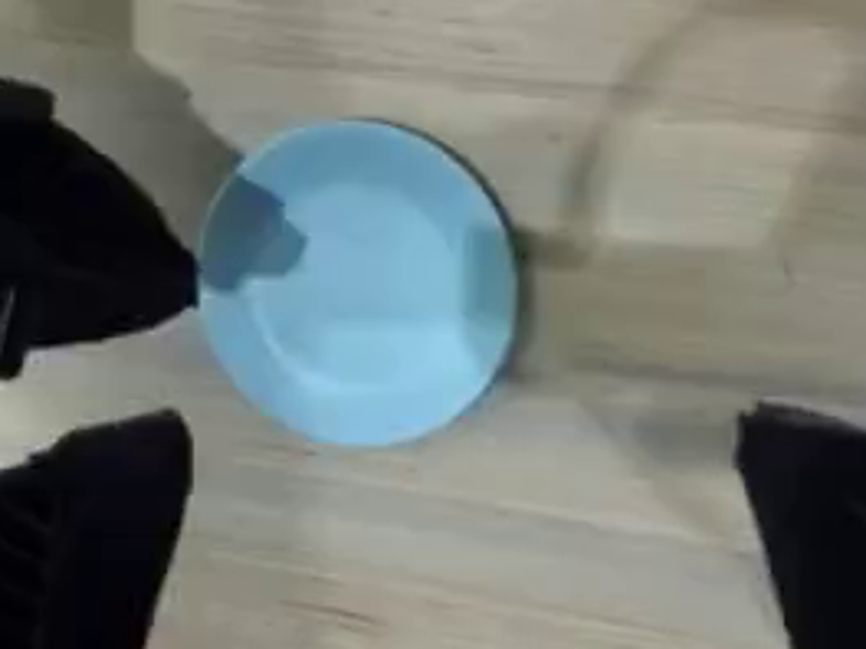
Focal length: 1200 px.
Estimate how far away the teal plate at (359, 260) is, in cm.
42.1
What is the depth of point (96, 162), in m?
0.349
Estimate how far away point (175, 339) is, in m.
0.442
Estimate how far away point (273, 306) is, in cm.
42.7
